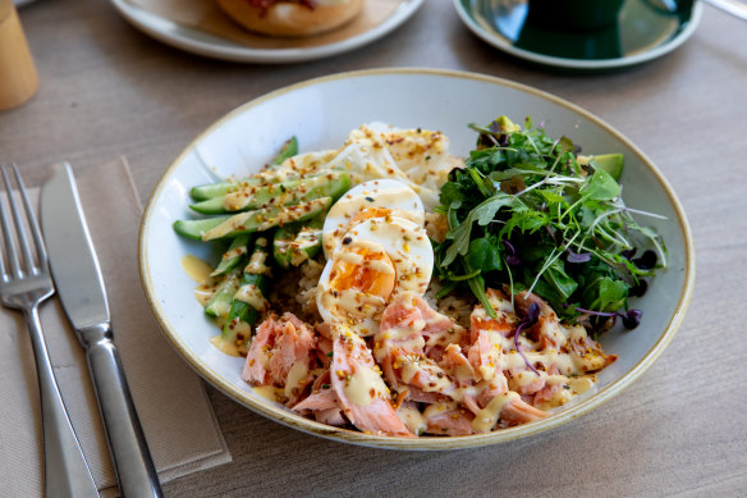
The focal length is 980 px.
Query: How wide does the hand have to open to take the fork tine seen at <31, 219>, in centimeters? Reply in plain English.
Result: A grasp on the fork tine seen at <31, 219> requires a jaw opening of about 0.3 cm.
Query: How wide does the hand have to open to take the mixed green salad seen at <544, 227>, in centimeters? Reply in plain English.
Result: A grasp on the mixed green salad seen at <544, 227> requires a jaw opening of about 9.9 cm.
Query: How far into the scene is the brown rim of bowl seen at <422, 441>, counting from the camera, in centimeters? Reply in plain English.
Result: Along the camera's viewing axis, the brown rim of bowl seen at <422, 441> is 37.0 cm out.
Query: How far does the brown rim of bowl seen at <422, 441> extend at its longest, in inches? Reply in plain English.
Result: The overall length of the brown rim of bowl seen at <422, 441> works out to 8.3 in.
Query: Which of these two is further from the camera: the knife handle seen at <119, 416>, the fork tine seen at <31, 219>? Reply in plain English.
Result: Given the knife handle seen at <119, 416> and the fork tine seen at <31, 219>, the farther one from the lens is the fork tine.
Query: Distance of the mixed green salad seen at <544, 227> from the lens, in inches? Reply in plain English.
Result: The mixed green salad seen at <544, 227> appears at a camera distance of 17.2 in.
